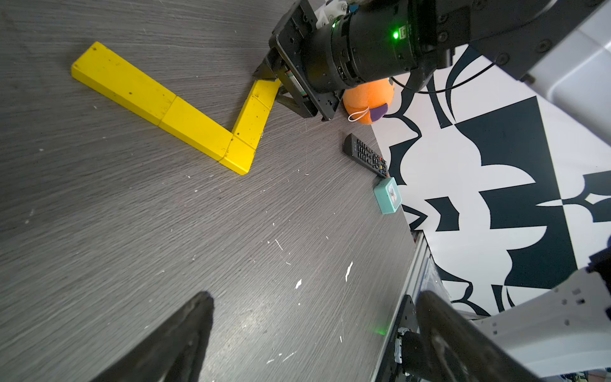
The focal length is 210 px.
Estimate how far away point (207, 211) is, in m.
0.215
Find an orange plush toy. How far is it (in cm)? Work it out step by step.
Location: (368, 100)
Edge pixels: (347, 110), (393, 95)
Span in the image = sqrt((393 - 347)**2 + (110 - 95)**2) = 48 px
Real span ~ 8.4 cm
Distance from the camera = focal length * real span / span in the image = 210 * 8.4 / 48 = 36.8 cm
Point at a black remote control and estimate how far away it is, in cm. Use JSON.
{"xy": [366, 157], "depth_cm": 44.2}
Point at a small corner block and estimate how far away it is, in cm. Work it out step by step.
Location: (238, 158)
Edge pixels: (231, 169), (246, 144)
Span in the image = sqrt((246 - 231)**2 + (169 - 144)**2) = 29 px
Real span ~ 3.3 cm
Distance from the camera = focal length * real span / span in the image = 210 * 3.3 / 29 = 23.9 cm
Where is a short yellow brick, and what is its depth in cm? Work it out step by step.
Location: (185, 122)
Edge pixels: (189, 144), (206, 116)
Span in the image = sqrt((206 - 189)**2 + (144 - 116)**2) = 33 px
Real span ~ 3.2 cm
Distance from the camera = focal length * real span / span in the image = 210 * 3.2 / 33 = 20.4 cm
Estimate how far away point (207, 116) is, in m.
0.235
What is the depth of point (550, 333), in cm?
21.7
